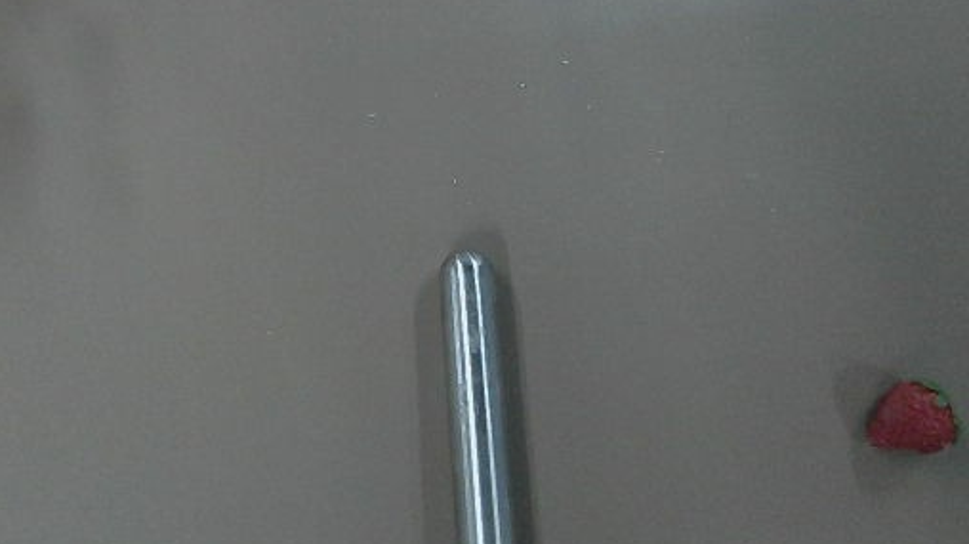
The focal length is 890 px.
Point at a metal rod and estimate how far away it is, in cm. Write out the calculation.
Position in the image: (470, 300)
Endpoints: (452, 429), (504, 425)
Span in pixels = √((504 − 452)² + (429 − 425)²) = 52 px
Actual span ≈ 2.1 cm
Distance from the camera = focal length × actual span / span in pixels = 890 × 2.1 / 52 = 35.9 cm
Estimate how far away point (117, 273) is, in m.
0.385
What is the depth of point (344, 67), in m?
0.417
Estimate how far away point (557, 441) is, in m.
0.386
